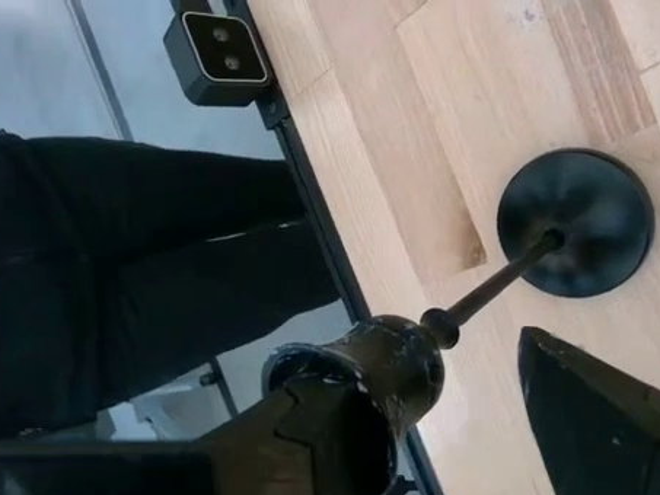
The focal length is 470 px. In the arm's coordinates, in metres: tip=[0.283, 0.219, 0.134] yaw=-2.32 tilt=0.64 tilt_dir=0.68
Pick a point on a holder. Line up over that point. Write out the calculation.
Holder: at (574, 223)
Going straight down, the gripper lands at: (594, 246)
Error right in the image ≈ -0.010 m
Error up in the image ≈ 0.009 m
Image right, in the arm's axes = (cos(yaw), sin(yaw)) = (cos(-2.32), sin(-2.32)) = (-0.681, -0.732)
Image up, in the arm's axes = (-sin(yaw), cos(yaw)) = (0.732, -0.681)
Move = error right * image right + error up * image up = -0.010 * (-0.681, -0.732) + 0.009 * (0.732, -0.681) = (0.013, 0.001) m
Target = tip + move = (0.283, 0.219) + (0.013, 0.001) = (0.296, 0.220) m
Distance to move = sqrt(0.013^2 + 0.001^2) = 0.013 m
Lined up before moving (within 0.02 m)? 0.013 < 0.02, so yes
